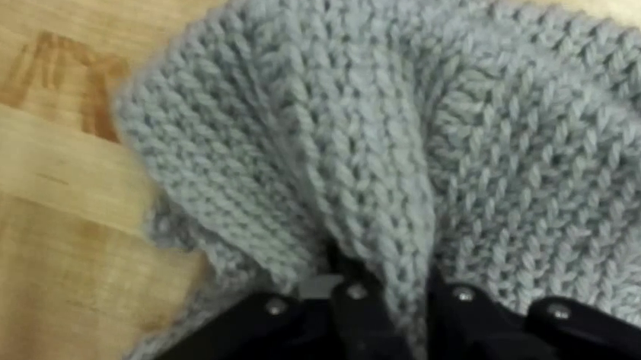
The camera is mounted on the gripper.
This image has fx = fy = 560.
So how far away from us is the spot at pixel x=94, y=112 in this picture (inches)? 6.9 in.
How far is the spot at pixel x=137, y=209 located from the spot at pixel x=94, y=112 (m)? 0.034 m.
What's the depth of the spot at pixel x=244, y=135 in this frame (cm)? 15.5 cm.
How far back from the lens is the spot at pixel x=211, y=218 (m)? 0.155 m.
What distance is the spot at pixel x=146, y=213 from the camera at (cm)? 16.9 cm.
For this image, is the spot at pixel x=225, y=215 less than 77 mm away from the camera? No.
